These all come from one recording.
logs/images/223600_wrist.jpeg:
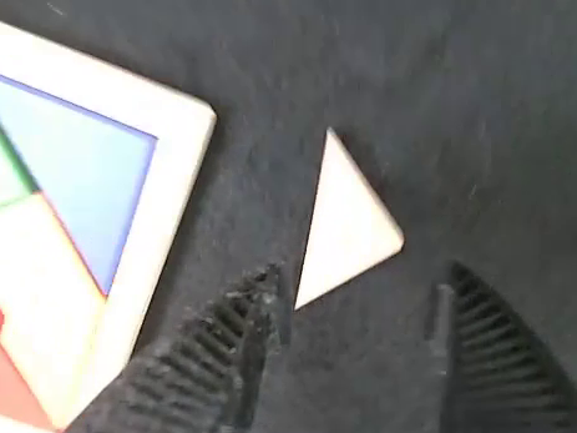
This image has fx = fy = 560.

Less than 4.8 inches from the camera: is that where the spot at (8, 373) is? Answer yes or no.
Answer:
No.
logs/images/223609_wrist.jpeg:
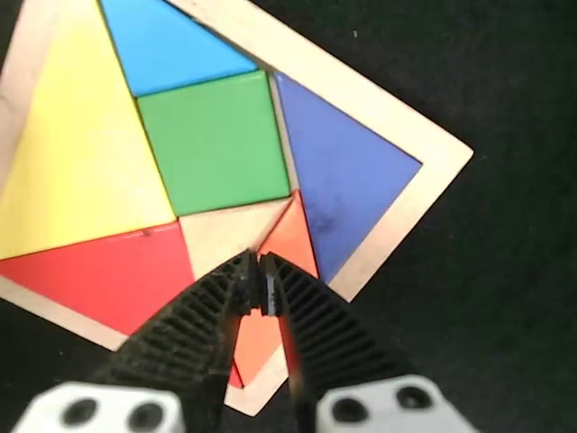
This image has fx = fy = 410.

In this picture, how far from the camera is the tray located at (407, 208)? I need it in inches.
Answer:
4.8 inches.
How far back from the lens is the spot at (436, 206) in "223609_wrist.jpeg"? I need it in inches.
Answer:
5.1 inches.
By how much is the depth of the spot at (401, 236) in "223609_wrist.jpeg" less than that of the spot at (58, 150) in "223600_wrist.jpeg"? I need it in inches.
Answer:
0.9 inches.
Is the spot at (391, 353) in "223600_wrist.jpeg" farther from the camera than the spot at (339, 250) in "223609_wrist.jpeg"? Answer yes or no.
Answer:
Yes.
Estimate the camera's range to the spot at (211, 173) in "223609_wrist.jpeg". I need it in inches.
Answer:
4.8 inches.
